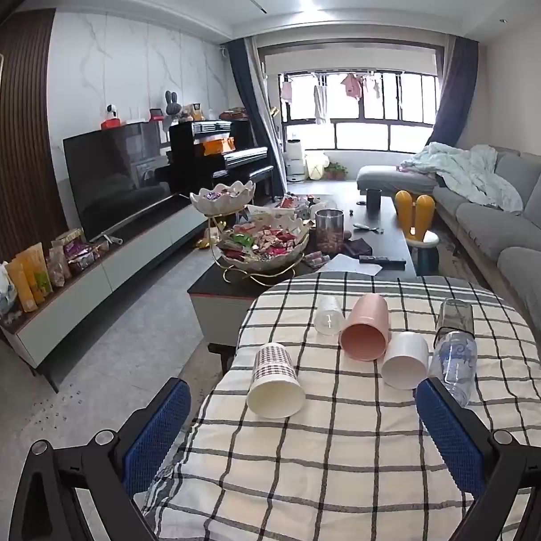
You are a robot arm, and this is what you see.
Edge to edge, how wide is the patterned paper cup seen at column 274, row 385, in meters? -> The patterned paper cup seen at column 274, row 385: about 0.063 m.
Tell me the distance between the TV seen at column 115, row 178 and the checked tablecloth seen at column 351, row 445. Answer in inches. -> Best guess: 80.9 in.
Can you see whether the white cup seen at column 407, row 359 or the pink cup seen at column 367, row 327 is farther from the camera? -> That's the pink cup.
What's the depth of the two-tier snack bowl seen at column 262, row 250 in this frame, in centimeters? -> Its depth is about 77.7 cm.
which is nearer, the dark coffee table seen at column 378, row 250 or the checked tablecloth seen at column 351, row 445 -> I'd say the checked tablecloth.
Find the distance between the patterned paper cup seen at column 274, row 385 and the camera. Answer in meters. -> Depth: 0.314 m.
